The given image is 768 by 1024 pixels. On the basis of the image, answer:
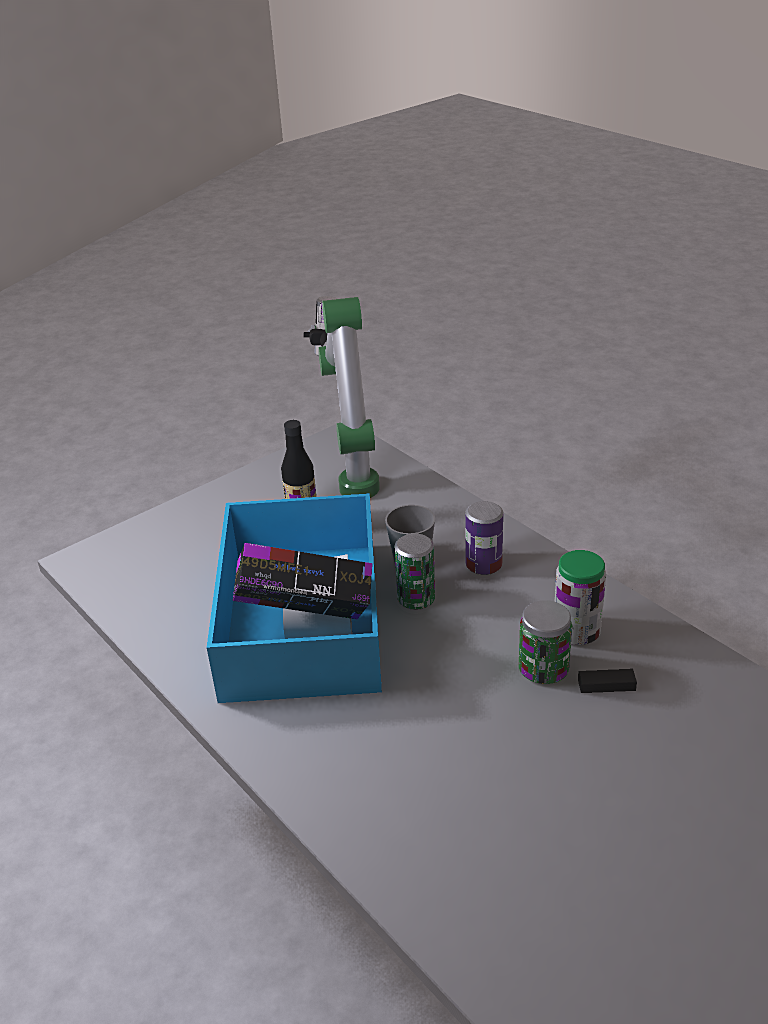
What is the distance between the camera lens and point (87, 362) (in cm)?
430.9

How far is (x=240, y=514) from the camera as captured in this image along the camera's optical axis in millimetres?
1911

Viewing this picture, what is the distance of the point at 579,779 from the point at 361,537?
0.643 meters

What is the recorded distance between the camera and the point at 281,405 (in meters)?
3.947

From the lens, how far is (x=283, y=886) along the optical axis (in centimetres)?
226.6

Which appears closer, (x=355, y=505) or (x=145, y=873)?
(x=355, y=505)

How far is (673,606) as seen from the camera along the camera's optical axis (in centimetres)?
293.4

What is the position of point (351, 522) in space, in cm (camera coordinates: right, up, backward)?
(-6.0, -1.9, -193.3)

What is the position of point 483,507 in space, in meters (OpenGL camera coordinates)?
(0.175, 0.008, -1.851)

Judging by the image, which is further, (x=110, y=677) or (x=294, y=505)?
(x=110, y=677)

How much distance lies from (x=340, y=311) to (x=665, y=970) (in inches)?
48.54

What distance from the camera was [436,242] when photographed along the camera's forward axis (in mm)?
5176

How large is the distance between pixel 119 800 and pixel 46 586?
2.923ft

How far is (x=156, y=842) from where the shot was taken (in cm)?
237.4

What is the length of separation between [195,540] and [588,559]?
0.764 metres

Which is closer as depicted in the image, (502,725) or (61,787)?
(502,725)

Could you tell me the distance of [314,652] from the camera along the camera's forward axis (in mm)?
1611
